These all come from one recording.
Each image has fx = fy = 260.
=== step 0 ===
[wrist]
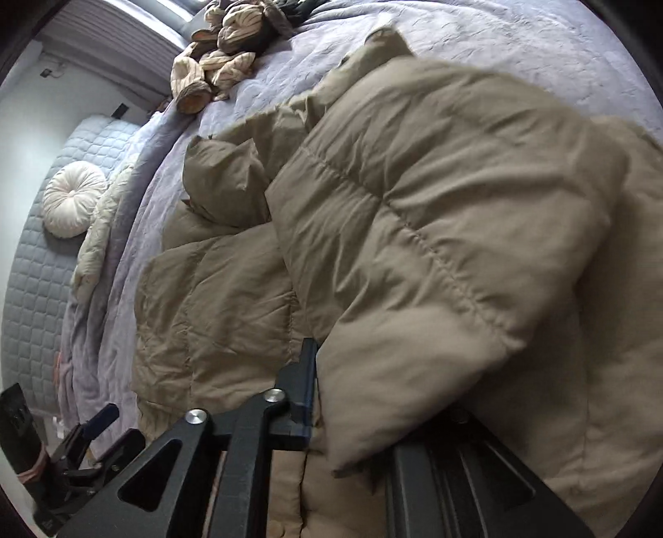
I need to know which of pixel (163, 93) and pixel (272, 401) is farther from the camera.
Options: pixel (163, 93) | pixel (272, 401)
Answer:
pixel (163, 93)
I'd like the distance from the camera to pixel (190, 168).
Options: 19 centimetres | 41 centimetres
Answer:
19 centimetres
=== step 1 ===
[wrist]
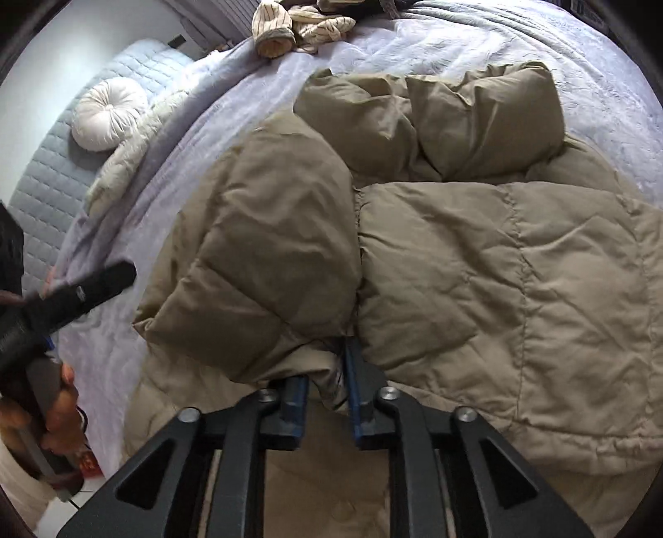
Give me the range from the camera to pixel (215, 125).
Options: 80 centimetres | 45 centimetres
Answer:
45 centimetres
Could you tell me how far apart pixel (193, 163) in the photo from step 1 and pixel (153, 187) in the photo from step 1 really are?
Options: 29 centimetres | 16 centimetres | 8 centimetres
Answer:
16 centimetres
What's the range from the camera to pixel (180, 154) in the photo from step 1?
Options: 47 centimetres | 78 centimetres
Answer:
47 centimetres
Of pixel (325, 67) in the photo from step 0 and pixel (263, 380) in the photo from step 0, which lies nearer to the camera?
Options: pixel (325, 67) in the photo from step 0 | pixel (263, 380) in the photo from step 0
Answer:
pixel (263, 380) in the photo from step 0
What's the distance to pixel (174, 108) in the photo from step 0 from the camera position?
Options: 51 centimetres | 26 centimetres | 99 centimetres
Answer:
51 centimetres
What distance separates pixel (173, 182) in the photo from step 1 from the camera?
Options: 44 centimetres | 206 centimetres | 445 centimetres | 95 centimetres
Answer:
44 centimetres
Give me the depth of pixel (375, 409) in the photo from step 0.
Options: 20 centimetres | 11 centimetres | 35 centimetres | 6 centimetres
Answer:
6 centimetres
